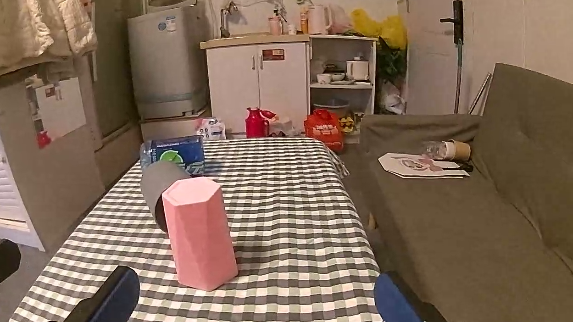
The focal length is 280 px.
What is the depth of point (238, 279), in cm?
27.3
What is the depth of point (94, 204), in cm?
148.4
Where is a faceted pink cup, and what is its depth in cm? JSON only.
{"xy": [195, 216], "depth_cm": 23.0}
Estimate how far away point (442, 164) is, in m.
0.918
